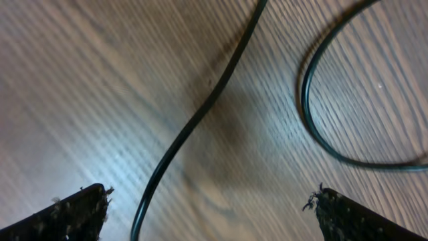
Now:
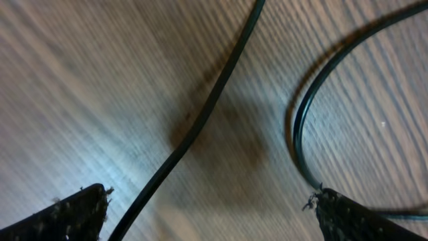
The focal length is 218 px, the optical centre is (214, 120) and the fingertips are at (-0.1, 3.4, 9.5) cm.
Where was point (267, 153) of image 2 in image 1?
[278, 115]
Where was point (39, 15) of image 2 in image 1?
out of view
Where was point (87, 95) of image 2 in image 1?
[123, 66]
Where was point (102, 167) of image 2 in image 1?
[135, 129]
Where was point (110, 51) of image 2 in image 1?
[143, 27]
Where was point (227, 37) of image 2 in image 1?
[243, 14]
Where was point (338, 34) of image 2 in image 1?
[338, 8]
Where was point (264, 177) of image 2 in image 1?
[276, 135]
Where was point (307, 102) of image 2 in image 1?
[310, 71]
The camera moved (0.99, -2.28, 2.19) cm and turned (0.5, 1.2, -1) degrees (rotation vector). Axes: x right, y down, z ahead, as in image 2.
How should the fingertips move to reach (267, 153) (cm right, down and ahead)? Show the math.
In image 1: (278, 115)
Lens distortion: small
Without the rotation = (278, 115) rotated by (-0.5, -1.2, 1) degrees = (273, 118)
Disparity in y = 118 - 153 = -35 px
Pixels from centre = 118 - 120 = -2 px
Depth = (focal length · move down - pixels from centre · move ahead) / disparity = (218 · (-2.28) - (-2) · 2.19) / (-35) = (-497.04 - (-4.38)) / (-35) = -492.66 / (-35) = 14.1 cm
Right of the camera = (x - centre x) · depth / focal length = (267 - 214) · 14.1 / 218 = 3.4 cm
Down from the camera = (y - centre y) · depth / focal length = (153 - 120) · 14.1 / 218 = 2.1 cm
Offset = (right, down, depth) - fingertips = (3.4, 2.1, 14.1) - (-0.1, 3.4, 9.5) = (3.5, -1.3, 4.6) cm
Between the fingers? no
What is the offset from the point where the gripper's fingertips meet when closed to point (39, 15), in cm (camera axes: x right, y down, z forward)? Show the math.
In image 1: out of view, so can't triangulate
Depth by eye ≈ 12.3 cm
Right of the camera = (x - centre x) · depth / focal length = (39 - 214) · 12.3 / 218 = -9.9 cm
Down from the camera = (y - centre y) · depth / focal length = (15 - 120) · 12.3 / 218 = -5.9 cm
Offset = (right, down, depth) - fingertips = (-9.9, -5.9, 12.3) - (-0.1, 3.4, 9.5) = (-9.8, -9.3, 2.8) cm
Between the fingers? no
